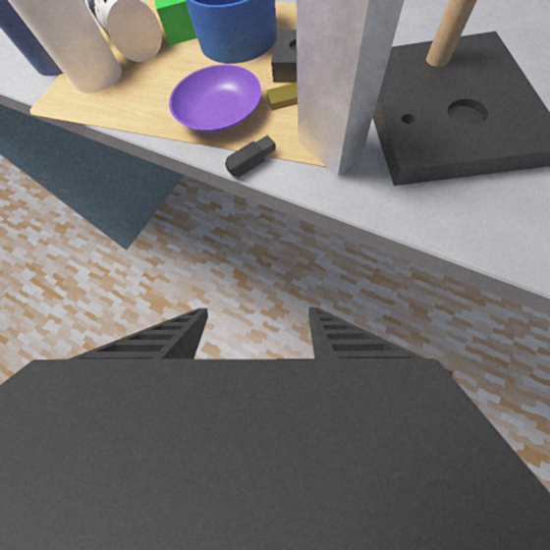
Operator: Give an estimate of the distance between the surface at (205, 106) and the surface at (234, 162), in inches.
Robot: 4.4
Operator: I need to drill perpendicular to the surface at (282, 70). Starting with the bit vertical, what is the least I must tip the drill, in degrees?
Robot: 90
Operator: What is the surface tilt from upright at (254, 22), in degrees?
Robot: 0
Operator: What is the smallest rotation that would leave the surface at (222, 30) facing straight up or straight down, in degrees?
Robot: 89
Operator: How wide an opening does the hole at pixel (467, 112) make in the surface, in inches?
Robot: 1.5
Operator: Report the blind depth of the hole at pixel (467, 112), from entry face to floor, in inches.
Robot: 0.3
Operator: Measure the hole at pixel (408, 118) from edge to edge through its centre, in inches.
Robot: 0.5
